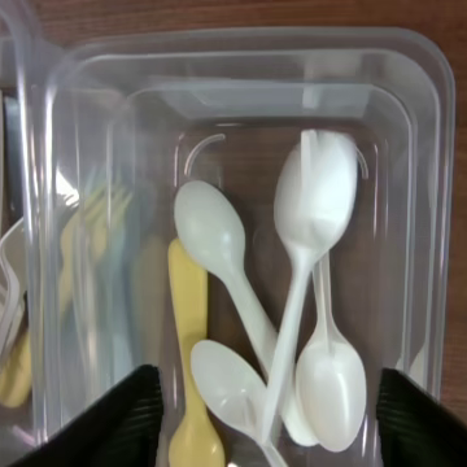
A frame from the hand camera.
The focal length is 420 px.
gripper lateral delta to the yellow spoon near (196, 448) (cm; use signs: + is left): 4.3
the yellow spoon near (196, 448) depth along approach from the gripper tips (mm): 99
